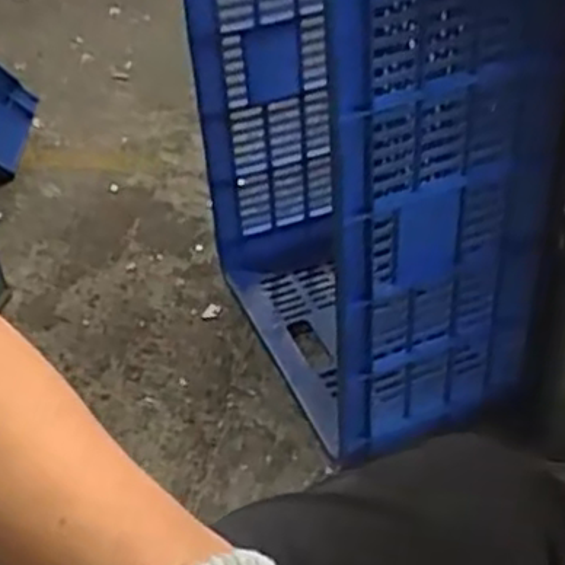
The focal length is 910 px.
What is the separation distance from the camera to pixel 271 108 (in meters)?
1.161

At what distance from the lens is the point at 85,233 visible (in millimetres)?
1458

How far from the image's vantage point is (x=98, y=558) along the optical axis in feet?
0.864

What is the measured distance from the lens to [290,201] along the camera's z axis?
1255 mm

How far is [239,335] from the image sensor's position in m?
1.226

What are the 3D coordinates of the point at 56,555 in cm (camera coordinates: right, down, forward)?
(-7.0, 8.4, 27.4)

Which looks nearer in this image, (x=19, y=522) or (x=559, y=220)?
(x=19, y=522)

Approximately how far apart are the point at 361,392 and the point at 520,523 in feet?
1.735

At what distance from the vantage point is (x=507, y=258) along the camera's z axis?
2.991 ft

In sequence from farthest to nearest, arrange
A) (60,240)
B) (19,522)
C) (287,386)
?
1. (60,240)
2. (287,386)
3. (19,522)

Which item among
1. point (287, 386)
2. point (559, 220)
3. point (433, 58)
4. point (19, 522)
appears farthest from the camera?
point (287, 386)

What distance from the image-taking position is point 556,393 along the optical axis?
95.5cm

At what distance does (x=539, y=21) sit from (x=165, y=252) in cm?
76.3

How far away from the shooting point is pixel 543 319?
932 millimetres

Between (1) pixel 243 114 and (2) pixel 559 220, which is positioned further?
(1) pixel 243 114

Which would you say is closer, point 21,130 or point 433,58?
point 433,58

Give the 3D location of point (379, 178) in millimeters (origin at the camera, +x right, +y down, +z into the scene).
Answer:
(83, -89, 794)

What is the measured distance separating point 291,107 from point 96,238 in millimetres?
443

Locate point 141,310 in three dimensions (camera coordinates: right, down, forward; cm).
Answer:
(-20.0, 4.1, 128.3)

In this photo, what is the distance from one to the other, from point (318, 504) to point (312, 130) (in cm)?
82.0

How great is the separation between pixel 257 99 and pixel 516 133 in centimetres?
42.2

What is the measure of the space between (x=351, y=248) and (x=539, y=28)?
0.235 metres

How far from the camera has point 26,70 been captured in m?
1.977
